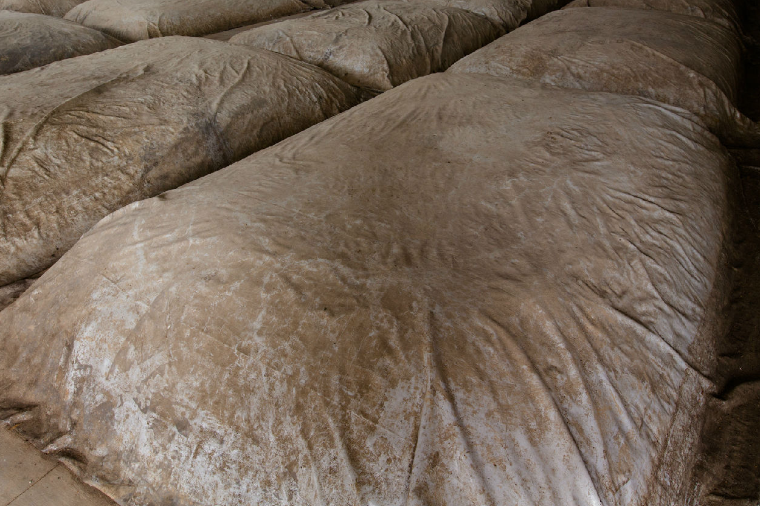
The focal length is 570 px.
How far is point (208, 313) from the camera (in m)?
2.297
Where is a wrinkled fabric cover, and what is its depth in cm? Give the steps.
Location: (630, 62)
Edge pixels: (460, 60), (739, 79)
Apparent span = sqrt((739 - 460)^2 + (79 - 60)^2) = 280 px
Real span ≈ 210.0 cm
Depth = focal length * real span / apparent span = 570 * 210.0 / 280 = 427.5 cm
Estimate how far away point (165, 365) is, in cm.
228.4
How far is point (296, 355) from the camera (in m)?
2.178
